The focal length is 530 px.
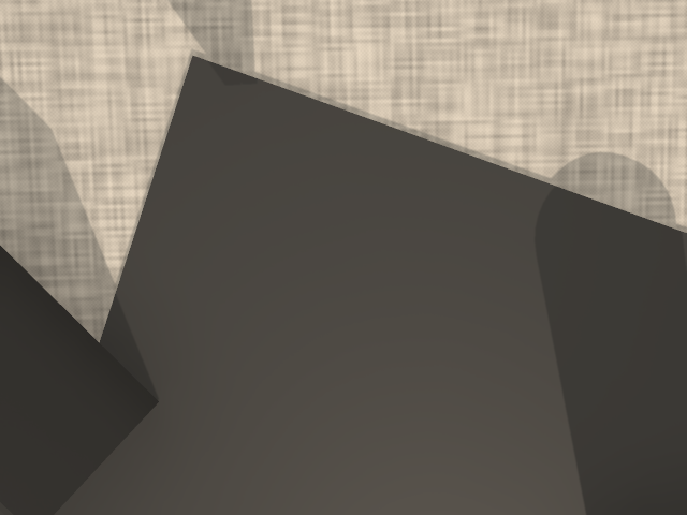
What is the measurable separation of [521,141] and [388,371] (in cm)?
10.8

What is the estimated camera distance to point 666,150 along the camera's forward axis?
215 mm

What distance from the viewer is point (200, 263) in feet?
0.69

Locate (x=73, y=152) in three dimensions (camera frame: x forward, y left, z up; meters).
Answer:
(0.207, 0.106, 0.041)

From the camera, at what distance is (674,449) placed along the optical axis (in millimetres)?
220

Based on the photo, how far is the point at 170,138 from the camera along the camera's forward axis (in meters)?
0.20

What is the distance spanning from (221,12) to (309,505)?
0.661 ft

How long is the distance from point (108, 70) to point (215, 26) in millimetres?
45

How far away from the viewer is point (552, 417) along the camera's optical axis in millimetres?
218

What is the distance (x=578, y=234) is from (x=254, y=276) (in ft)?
0.43

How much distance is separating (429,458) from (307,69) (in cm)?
16.6

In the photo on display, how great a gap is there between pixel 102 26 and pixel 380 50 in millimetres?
109

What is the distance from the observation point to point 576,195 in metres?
0.21

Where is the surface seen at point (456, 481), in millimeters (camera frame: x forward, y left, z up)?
(218, -47, -93)

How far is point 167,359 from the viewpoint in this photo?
211 mm

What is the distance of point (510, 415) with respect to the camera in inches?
8.54

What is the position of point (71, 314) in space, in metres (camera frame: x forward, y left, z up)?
(0.211, 0.109, -0.023)

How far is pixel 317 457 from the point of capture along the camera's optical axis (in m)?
0.21
